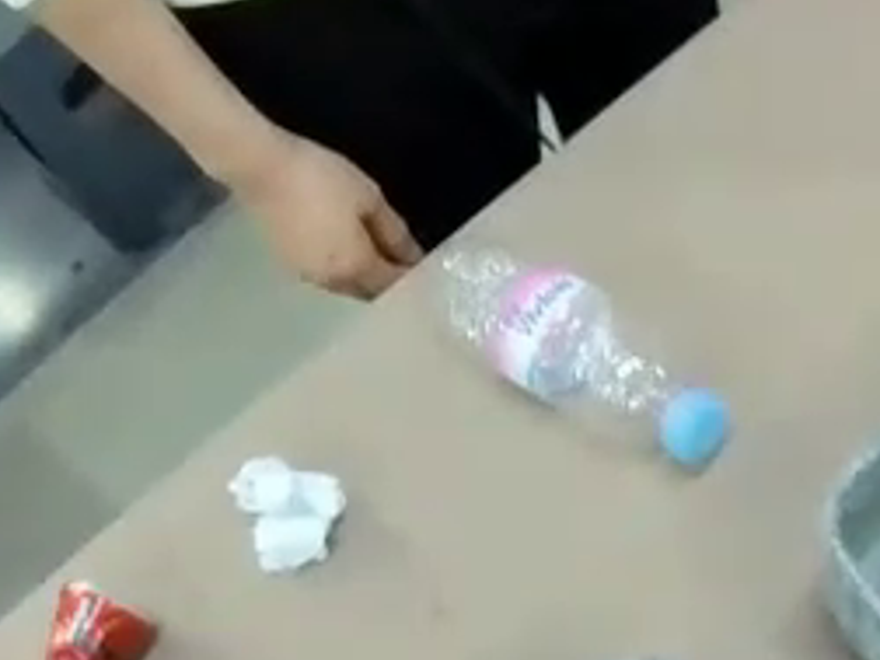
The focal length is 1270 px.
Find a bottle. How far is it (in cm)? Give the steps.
Pixel: (543, 323)
Opposite edges: (542, 399), (613, 317)
Size in pixels = sqrt((613 - 542)**2 + (399 - 317)**2) = 108 px
Actual size ~ 5.1 cm
Depth = focal length * actual size / size in pixels = 1270 * 5.1 / 108 = 60.0 cm
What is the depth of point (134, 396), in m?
1.96
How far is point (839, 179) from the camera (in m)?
0.60
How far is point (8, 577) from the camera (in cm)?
190.8
